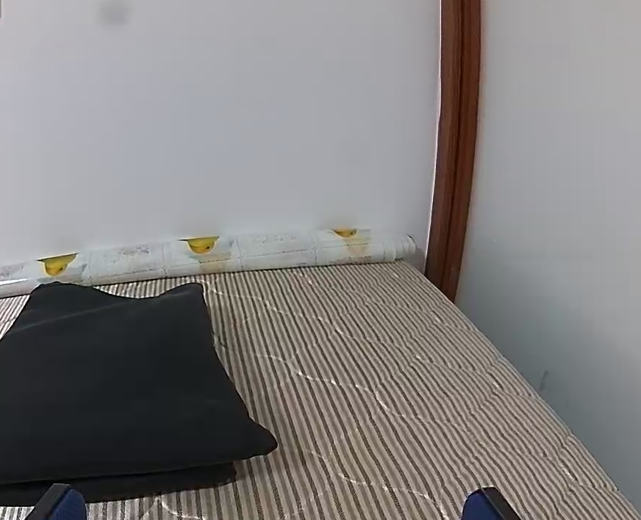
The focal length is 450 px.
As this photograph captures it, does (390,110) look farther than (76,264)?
Yes

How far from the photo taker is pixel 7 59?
0.55 metres

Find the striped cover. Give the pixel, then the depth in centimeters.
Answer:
[412,449], 38.8 centimeters

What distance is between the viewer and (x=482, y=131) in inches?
29.64

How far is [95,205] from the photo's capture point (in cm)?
68.2

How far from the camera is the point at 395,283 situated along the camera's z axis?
72.7cm

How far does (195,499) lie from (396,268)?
55.2cm

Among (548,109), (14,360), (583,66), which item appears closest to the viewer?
(14,360)

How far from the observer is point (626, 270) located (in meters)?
0.48

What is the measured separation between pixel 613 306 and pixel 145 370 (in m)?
0.56

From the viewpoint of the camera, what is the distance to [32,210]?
0.65 meters

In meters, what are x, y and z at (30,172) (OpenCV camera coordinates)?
(-0.461, -0.167, 0.628)

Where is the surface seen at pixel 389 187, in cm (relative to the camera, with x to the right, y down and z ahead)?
(12.7, -13.5, 82.3)

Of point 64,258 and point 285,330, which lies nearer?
point 285,330

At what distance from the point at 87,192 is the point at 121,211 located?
0.220 ft

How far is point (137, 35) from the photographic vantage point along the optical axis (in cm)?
61.2

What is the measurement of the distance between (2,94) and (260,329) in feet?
1.86

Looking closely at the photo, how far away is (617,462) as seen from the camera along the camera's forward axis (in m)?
0.47
